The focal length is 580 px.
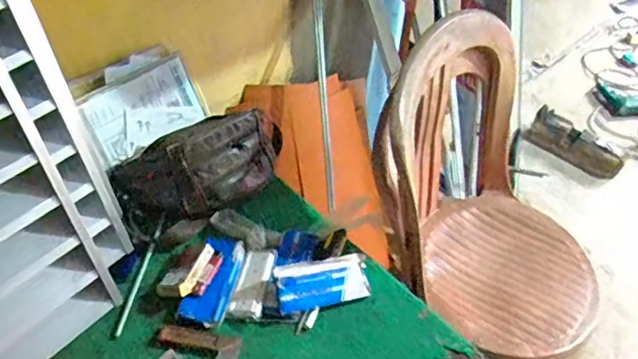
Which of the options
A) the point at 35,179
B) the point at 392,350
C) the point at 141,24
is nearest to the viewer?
the point at 35,179

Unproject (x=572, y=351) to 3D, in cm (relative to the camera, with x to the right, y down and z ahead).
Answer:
(44.4, 30.2, 101.7)

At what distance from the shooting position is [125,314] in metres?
0.83

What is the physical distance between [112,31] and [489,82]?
677 millimetres

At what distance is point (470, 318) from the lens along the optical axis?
42.13 inches

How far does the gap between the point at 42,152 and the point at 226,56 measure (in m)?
0.55

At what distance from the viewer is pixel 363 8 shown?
52.72 inches

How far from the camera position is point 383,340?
2.737 feet

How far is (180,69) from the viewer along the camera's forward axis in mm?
1013

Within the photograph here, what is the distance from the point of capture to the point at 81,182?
77.4 centimetres

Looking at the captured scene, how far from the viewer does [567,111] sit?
7.819 feet

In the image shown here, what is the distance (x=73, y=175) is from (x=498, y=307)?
77.5 centimetres

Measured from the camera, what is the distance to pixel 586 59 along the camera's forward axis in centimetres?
245.9

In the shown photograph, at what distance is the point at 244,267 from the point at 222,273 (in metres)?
0.04

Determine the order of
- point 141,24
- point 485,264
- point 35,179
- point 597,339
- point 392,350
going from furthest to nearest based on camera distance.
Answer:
point 597,339, point 485,264, point 141,24, point 392,350, point 35,179

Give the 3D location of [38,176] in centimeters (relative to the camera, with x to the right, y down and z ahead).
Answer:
(-32.6, -0.4, 67.5)

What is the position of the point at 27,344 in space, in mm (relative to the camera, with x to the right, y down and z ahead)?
(-454, 257, 906)

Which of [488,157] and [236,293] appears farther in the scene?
[488,157]

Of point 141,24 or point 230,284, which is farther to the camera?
point 141,24

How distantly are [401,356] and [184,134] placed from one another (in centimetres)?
48.4

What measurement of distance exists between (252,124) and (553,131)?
1.43 m

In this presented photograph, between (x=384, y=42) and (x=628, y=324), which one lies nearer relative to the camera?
(x=384, y=42)

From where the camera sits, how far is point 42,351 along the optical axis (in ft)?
2.98
